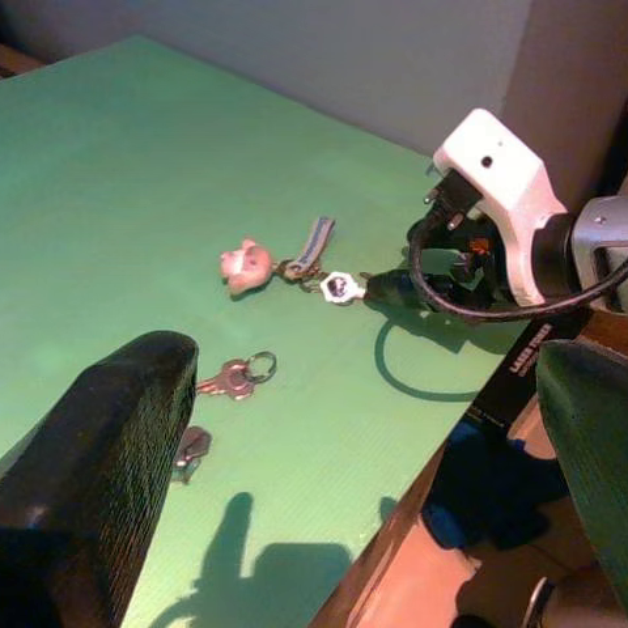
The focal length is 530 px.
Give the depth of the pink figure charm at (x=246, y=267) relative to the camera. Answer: approx. 36.8 centimetres
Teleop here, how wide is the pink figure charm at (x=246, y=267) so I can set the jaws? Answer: approx. 3.7 centimetres
